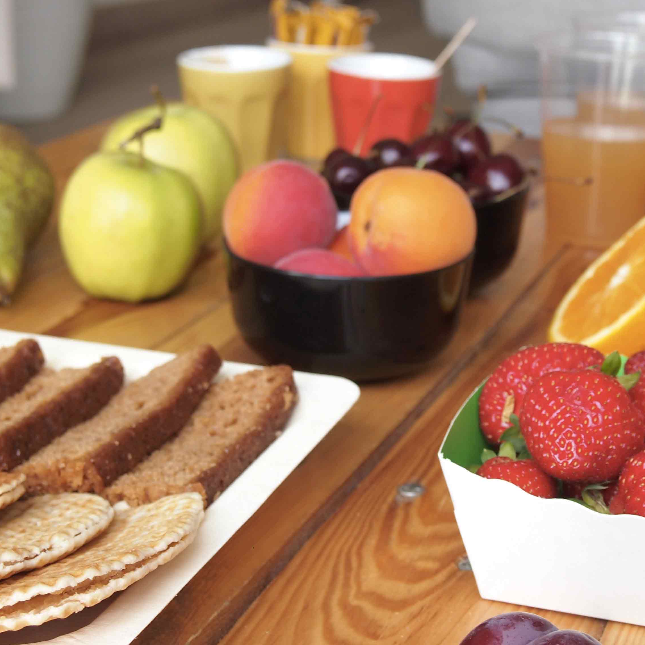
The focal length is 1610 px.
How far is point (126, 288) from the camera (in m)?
0.684
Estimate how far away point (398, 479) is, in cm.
54.7
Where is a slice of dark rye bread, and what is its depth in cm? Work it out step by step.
Position in the image: (123, 427)
Endpoints: (29, 494), (221, 359)
Apparent size = √((221 - 29)² + (494 - 359)²) = 235 px
Real size ≈ 7.8 cm
Depth = focal length · real size / apparent size = 1610 · 7.8 / 235 = 53.4 cm
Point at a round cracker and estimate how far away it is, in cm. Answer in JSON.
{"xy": [74, 568], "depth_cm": 44.7}
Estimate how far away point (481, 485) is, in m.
0.457
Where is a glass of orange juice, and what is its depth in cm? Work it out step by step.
Position in the image: (611, 119)
Endpoints: (581, 243), (636, 12)
Apparent size = √((636 - 581)² + (243 - 12)²) = 237 px
Real size ≈ 11.5 cm
Depth = focal length · real size / apparent size = 1610 · 11.5 / 237 = 78.1 cm
